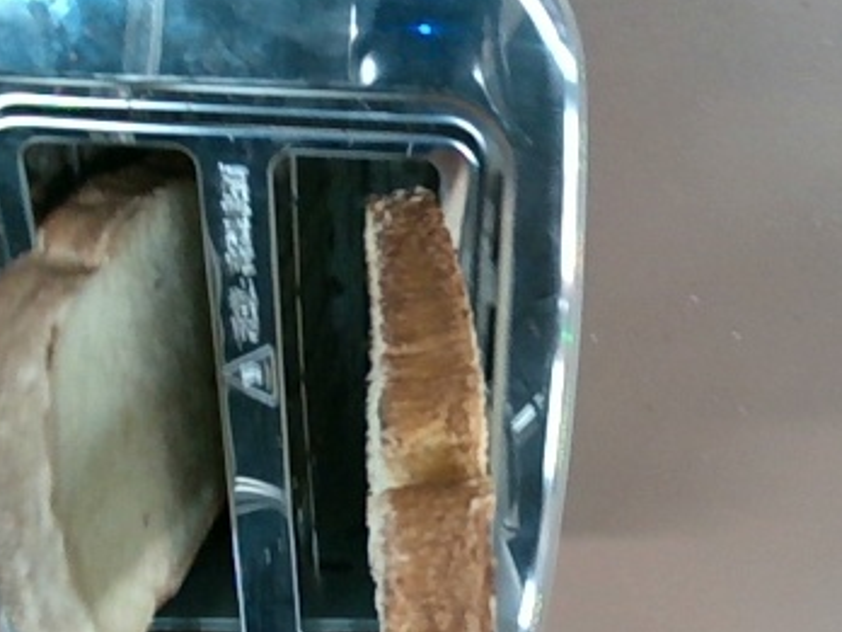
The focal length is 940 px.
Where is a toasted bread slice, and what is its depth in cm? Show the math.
Position in the image: (434, 521)
Endpoints: (368, 487), (492, 485)
Size in pixels = √((492 - 368)² + (487 - 485)²) = 124 px
Physical size ≈ 1.8 cm
Distance = focal length × physical size / size in pixels = 940 × 1.8 / 124 = 13.6 cm
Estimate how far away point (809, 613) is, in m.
0.51
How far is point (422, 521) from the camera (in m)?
0.13
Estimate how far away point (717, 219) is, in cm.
39.7
